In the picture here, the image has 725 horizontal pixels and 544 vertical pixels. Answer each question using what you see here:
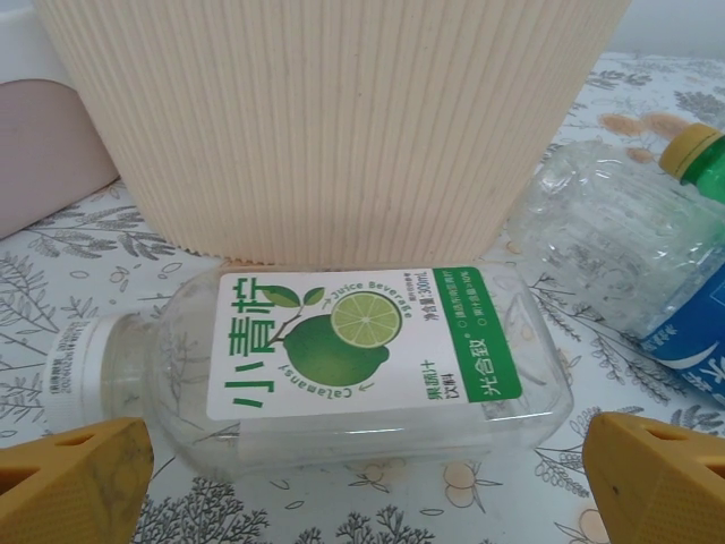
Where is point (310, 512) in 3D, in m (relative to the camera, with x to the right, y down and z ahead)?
(-0.015, 0.079, 0.145)

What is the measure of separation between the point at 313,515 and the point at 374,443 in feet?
0.12

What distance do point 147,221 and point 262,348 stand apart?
109 millimetres

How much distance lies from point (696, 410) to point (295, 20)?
20.8 centimetres

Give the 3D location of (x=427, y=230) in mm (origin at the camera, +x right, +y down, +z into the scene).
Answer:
(29, -18, 188)

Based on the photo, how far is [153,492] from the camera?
0.14m

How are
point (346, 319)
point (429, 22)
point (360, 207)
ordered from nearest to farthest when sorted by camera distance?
point (429, 22), point (346, 319), point (360, 207)

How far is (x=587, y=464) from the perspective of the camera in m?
0.09

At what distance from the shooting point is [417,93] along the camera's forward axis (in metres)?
0.14

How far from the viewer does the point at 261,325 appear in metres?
0.14

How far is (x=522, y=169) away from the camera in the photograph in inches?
6.66

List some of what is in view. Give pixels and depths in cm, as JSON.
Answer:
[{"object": "lime-label bottle", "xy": [363, 363], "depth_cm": 13.7}]

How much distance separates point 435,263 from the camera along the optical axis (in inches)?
8.27

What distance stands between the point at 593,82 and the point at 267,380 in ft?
1.24

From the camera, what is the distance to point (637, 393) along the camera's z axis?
0.600 ft

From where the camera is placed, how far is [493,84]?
13.4cm

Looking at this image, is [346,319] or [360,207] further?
[360,207]

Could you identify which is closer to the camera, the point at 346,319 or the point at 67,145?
the point at 346,319
